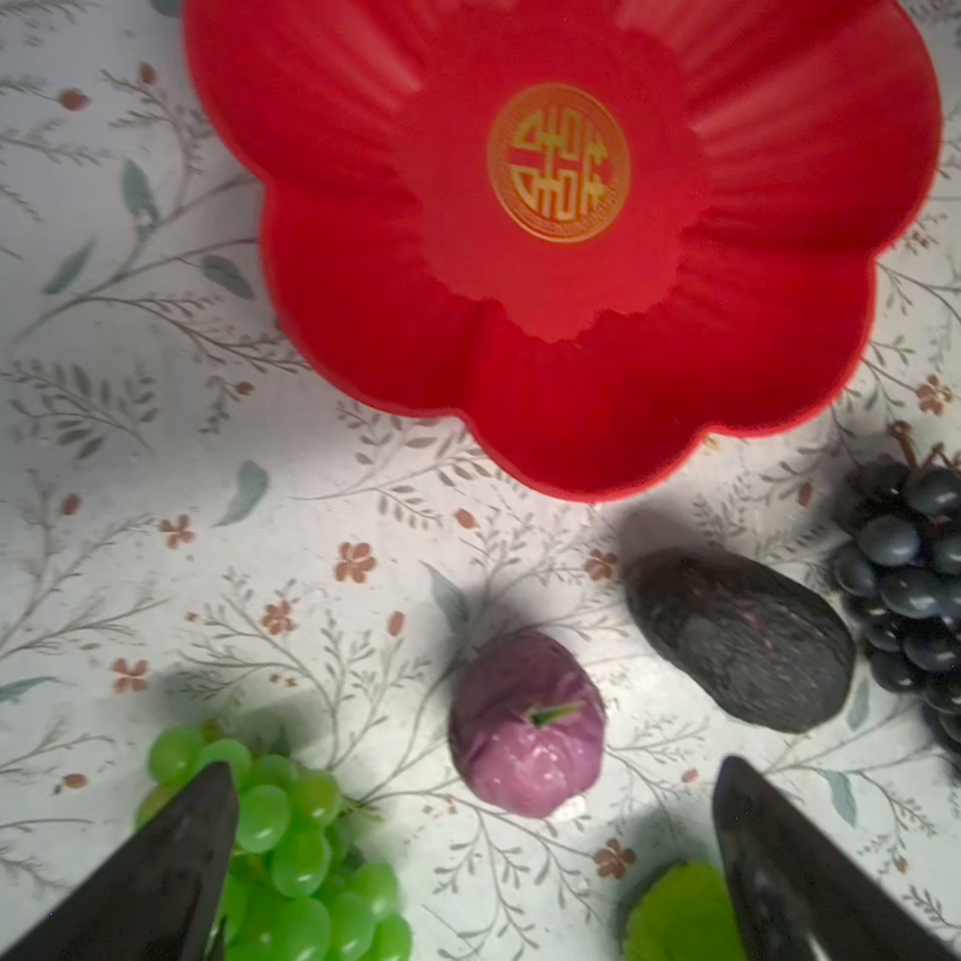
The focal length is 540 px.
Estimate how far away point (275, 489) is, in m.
0.21
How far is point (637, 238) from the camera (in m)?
0.23
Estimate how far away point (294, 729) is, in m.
0.22
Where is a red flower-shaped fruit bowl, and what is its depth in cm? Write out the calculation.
Pixel: (367, 275)
Endpoints: (260, 251), (884, 251)
Apparent span = 884 - 260 = 624 px
Real span ≈ 21.5 cm
Distance = focal length · real span / apparent span = 540 · 21.5 / 624 = 18.6 cm
